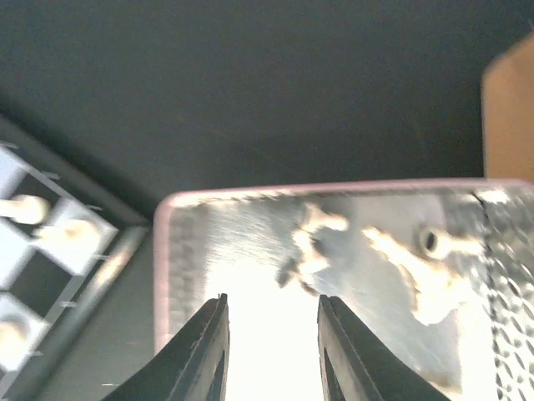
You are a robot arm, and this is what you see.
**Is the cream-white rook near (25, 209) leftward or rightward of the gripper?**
For the cream-white rook near (25, 209), it's left.

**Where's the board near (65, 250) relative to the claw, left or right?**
Pretty sure it's left.

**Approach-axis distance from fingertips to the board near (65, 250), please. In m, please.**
The board near (65, 250): 0.077 m.

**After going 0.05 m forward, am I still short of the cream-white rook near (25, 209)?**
Yes

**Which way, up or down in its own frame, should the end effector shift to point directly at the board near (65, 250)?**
Shift down.

